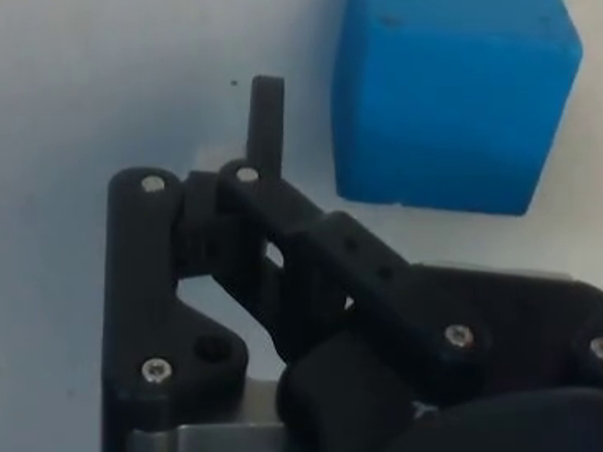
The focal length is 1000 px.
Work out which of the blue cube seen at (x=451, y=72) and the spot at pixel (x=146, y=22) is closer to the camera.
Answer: The blue cube seen at (x=451, y=72).
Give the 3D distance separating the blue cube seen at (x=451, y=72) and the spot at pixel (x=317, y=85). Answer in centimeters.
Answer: 7 cm.
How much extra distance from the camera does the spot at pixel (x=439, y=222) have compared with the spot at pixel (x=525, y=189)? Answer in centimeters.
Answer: 7 cm.
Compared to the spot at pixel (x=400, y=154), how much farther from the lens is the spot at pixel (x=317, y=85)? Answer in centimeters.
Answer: 4 cm.
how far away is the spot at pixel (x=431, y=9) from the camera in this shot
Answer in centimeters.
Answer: 24 cm.
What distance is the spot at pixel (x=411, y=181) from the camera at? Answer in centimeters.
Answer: 25 cm.
